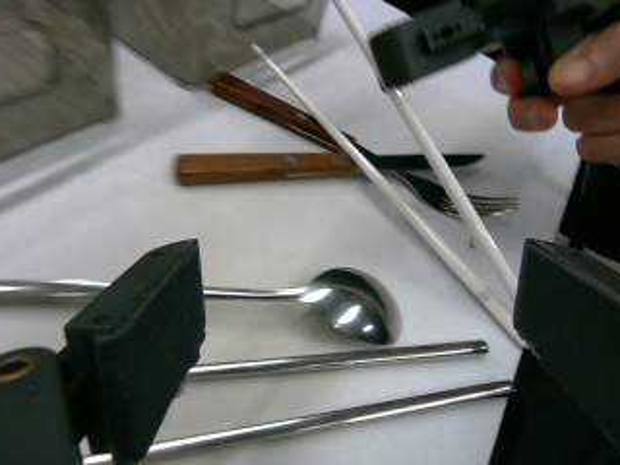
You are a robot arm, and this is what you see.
the spot at pixel (498,340) distance from lens:
8.1 in
sensor-to-spot at pixel (179,51) distance:
10.0 in
the spot at pixel (78,291) distance from lens:
6.6 in
depth reading for the spot at pixel (266,229):
8.4 in
sensor-to-spot at pixel (171,128) distance:
9.5 in
the spot at pixel (588,95) range from camera:
7.5 in
the spot at pixel (78,340) camera range:
2.5 in
est. distance the spot at pixel (78,291) to the spot at pixel (78,340):
4.6 in
